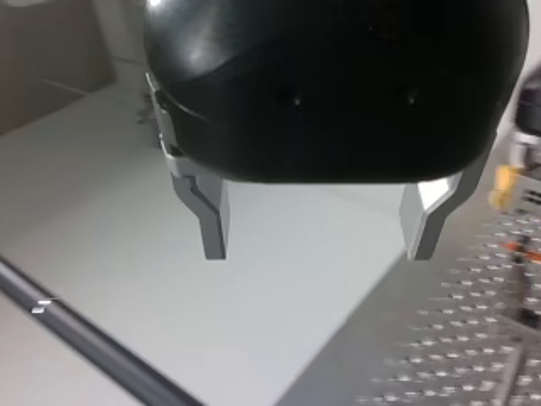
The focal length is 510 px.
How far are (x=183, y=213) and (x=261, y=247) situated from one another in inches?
12.88

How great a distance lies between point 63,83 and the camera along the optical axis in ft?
8.136

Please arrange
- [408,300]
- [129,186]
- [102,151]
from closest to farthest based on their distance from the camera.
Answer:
[408,300]
[129,186]
[102,151]

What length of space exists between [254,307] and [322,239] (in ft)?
1.037

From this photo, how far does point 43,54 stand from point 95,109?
316mm

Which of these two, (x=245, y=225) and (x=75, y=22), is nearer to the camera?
(x=245, y=225)

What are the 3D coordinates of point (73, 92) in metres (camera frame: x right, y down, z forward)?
(-0.953, -0.536, 2.530)

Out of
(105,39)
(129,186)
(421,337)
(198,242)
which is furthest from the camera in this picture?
(105,39)

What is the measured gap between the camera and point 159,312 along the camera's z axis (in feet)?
4.464

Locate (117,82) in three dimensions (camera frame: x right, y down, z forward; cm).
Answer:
(-78.5, -62.0, 267.7)

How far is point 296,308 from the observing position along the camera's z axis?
1325mm

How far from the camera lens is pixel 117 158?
2044 mm

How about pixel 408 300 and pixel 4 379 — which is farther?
pixel 4 379

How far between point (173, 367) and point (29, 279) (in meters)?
0.750

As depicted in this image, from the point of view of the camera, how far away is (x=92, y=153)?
2.100 m

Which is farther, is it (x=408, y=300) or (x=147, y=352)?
(x=147, y=352)

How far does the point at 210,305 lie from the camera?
1.362m

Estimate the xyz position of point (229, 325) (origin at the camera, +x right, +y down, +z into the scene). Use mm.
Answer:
(-105, 312, 1300)

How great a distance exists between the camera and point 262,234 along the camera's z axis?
1574 millimetres

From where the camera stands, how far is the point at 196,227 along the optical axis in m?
1.635

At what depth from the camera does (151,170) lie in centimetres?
194.3

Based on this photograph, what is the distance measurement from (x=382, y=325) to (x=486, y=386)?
87 mm

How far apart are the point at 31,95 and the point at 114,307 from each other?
4.639ft
